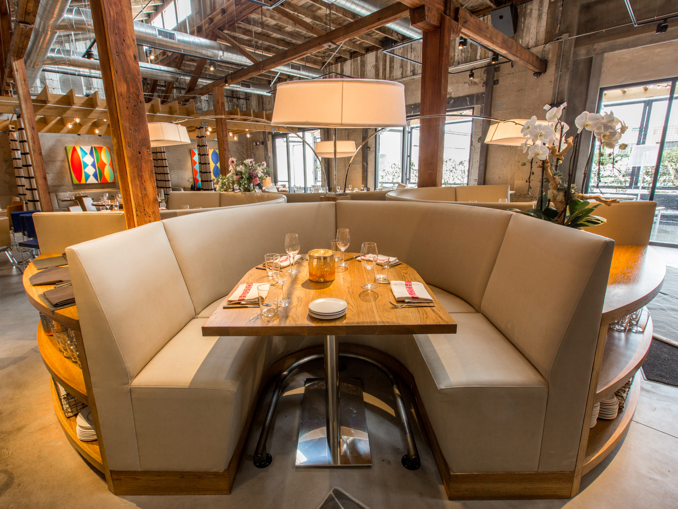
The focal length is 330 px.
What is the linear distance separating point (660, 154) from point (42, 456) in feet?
27.3

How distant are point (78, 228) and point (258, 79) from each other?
9367 mm

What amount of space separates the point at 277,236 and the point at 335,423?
1.42 m

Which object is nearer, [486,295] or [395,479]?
[395,479]

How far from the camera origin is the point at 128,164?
2.00 meters

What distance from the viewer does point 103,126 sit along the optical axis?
8.99m

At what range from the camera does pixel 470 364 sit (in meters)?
1.39

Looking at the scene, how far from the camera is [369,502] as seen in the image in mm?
1370

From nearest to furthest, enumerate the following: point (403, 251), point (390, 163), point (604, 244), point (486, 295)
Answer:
point (604, 244), point (486, 295), point (403, 251), point (390, 163)

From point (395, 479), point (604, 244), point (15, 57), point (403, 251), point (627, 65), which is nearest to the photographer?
point (604, 244)

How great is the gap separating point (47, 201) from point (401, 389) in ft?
20.8

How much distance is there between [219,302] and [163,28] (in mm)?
6586

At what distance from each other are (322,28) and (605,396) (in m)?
8.32

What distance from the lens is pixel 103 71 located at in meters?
1.95

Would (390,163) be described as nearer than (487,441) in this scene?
No

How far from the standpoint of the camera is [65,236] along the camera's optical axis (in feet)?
9.14

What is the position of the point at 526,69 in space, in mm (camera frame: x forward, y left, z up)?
(6392, -3568, 3528)

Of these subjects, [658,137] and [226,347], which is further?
[658,137]

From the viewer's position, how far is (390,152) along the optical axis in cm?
922

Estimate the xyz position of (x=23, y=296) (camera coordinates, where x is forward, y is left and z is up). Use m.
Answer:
(3.73, 3.66, -0.48)

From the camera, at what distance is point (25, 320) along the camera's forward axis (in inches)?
122

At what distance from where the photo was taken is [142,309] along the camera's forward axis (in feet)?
4.62

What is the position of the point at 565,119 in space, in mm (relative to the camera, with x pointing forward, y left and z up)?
(6185, -4142, 2469)
